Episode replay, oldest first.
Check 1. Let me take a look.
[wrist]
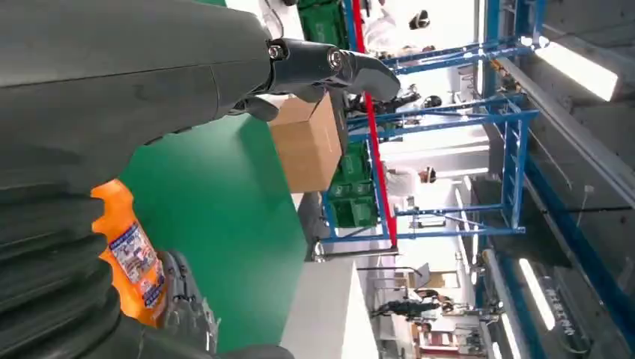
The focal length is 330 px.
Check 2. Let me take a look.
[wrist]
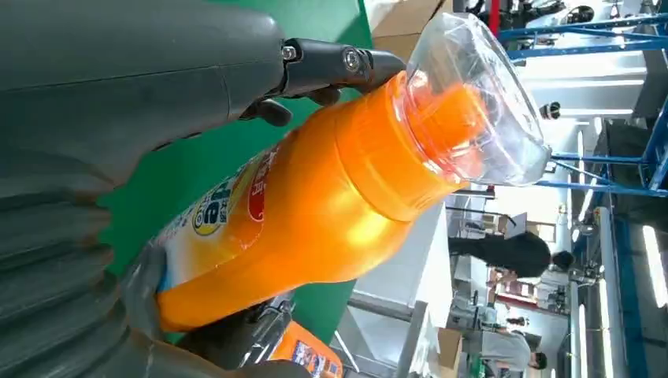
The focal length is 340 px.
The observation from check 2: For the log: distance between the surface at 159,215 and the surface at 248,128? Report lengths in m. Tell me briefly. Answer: Straight line: 0.15 m.
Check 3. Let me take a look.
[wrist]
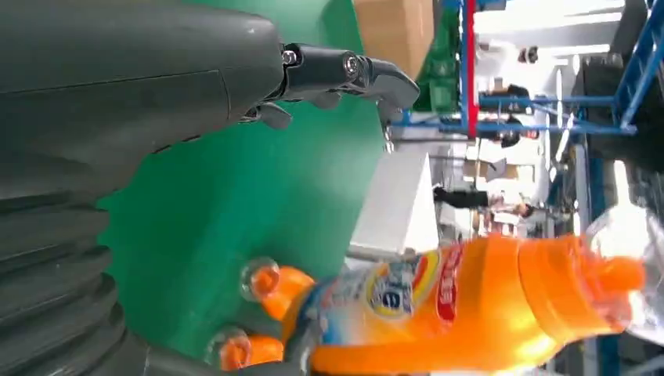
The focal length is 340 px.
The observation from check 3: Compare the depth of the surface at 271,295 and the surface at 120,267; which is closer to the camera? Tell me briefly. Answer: Should be the surface at 120,267.
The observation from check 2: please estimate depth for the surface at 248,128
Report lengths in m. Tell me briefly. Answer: Roughly 0.43 m.
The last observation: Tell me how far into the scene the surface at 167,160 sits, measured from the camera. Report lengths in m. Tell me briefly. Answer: Maybe 0.36 m.
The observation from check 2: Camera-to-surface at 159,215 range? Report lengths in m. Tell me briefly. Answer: 0.33 m or so.
